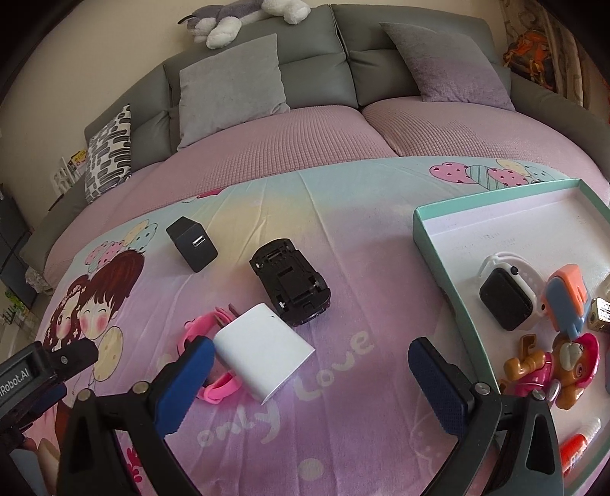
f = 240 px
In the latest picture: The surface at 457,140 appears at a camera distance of 12.4 in.
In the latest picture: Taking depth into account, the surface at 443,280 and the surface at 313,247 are 4.2 in apart.
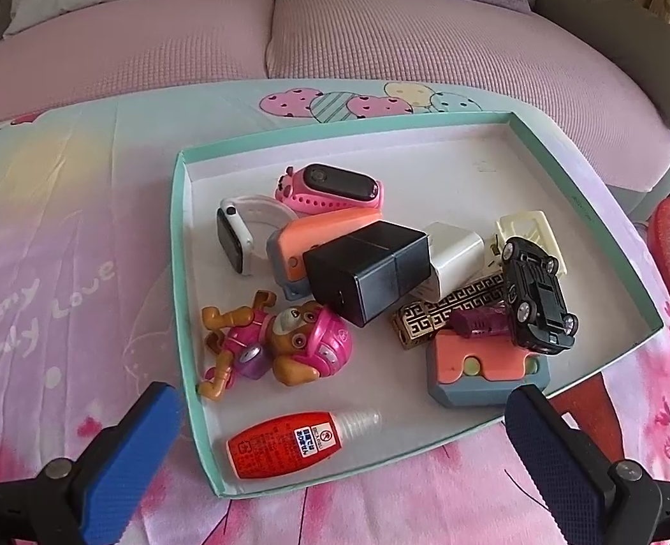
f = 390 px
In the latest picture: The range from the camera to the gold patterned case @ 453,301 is 8.6 in.
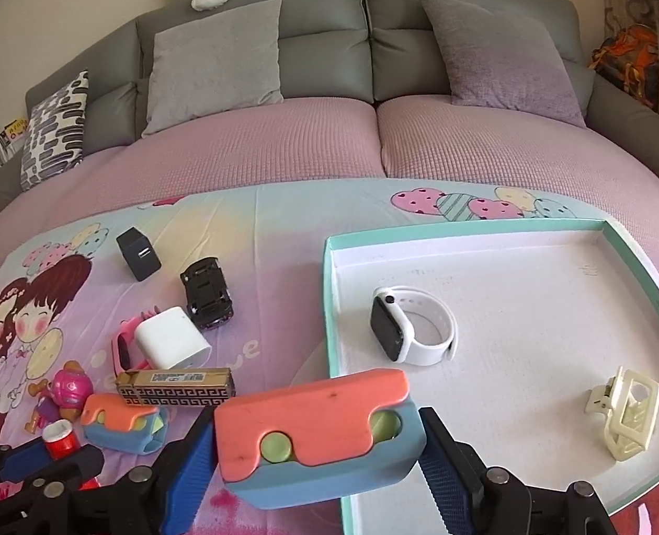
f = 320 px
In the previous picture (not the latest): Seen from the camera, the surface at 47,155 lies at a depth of 11.7 in.
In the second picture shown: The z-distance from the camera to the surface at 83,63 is 16.5 in.
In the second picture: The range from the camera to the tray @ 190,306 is 8.6 in.
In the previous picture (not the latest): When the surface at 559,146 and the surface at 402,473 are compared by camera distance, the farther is the surface at 559,146.
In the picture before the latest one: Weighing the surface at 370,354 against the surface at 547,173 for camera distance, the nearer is the surface at 370,354.
